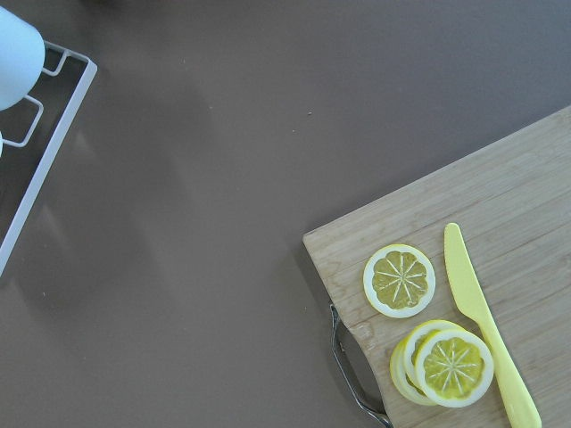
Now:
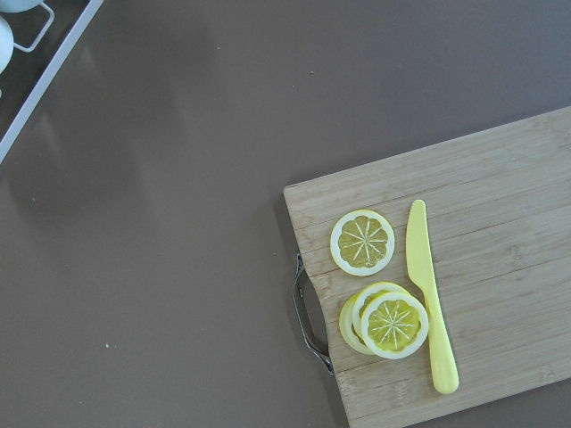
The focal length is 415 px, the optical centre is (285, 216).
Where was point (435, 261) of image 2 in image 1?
[484, 287]
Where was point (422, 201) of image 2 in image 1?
[455, 224]
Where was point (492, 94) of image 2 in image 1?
[504, 98]
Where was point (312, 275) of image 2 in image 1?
[351, 326]
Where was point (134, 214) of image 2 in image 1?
[150, 292]
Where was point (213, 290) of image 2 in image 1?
[246, 360]
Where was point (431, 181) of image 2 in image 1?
[460, 201]
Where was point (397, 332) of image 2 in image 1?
[459, 375]
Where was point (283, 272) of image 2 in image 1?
[318, 327]
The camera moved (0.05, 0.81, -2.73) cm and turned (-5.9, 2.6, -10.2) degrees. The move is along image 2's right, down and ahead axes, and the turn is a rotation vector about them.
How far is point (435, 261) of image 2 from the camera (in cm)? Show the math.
Same point in image 1: (484, 287)
Lens distortion: small
With the camera's turn undone = (484, 287) rotated by (5.9, -2.6, 10.2) degrees = (447, 274)
Disparity in y = 274 − 261 = 13 px
Pixels from centre = 274 − 216 = 58 px
Depth = (focal length × move down − pixels from centre × move ahead) ÷ disparity = (415 × 0.81 − 58 × (-2.73)) ÷ 13 = (336.15 − (-158.34)) ÷ 13 = 494.49 ÷ 13 = 38.0 cm
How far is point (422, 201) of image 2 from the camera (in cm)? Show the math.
Same point in image 1: (455, 224)
Lens distortion: small
With the camera's turn undone = (455, 224) rotated by (5.9, -2.6, 10.2) degrees = (433, 210)
Disparity in x = 433 − 422 = 11 px
Pixels from centre = 433 − 285 = 148 px
Depth = (focal length × move right − pixels from centre × move ahead) ÷ disparity = (415 × 0.05 − 148 × (-2.73)) ÷ 11 = (20.75 − (-404.04)) ÷ 11 = 424.79 ÷ 11 = 38.6 cm
